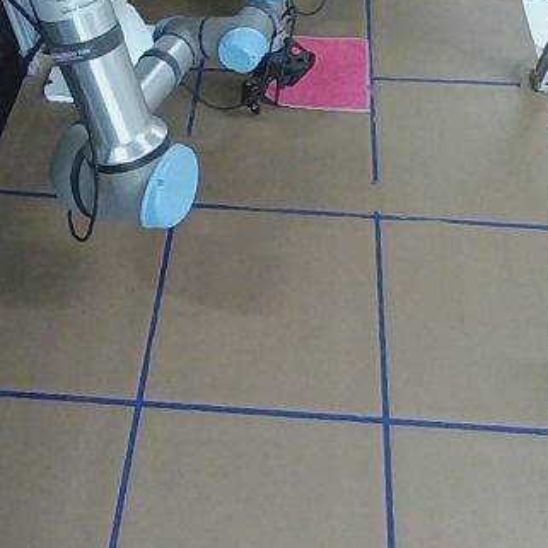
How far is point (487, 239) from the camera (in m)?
1.20
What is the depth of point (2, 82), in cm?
155.5
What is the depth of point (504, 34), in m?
1.56
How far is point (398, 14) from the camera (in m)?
1.60
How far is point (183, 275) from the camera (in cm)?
115.6
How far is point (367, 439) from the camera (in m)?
0.99
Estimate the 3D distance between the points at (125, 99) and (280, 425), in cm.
56.3
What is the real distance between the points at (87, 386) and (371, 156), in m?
0.73
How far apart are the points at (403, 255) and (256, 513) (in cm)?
52.8
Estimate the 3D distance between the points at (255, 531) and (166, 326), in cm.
36.3
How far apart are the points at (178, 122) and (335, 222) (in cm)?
42.1
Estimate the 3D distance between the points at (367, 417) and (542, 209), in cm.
56.9
